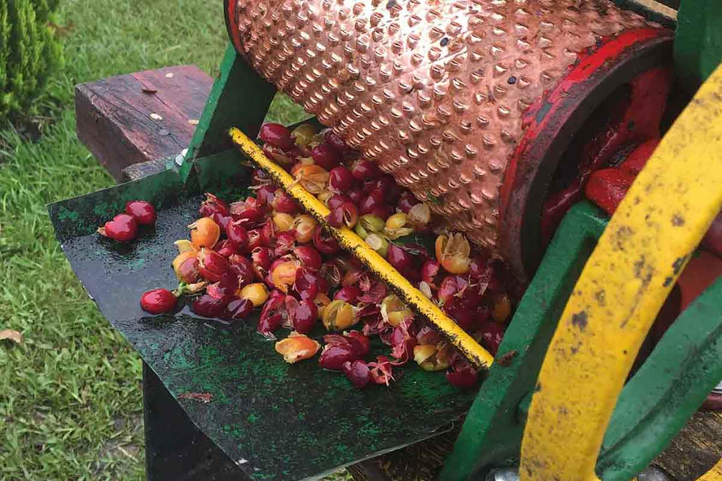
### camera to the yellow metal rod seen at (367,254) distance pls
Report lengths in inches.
27.4

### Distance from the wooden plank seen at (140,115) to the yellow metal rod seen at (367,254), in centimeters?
35.7

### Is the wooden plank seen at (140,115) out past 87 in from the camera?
no

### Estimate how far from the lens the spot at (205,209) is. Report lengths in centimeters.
77.7

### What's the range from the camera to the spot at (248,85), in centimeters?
79.5

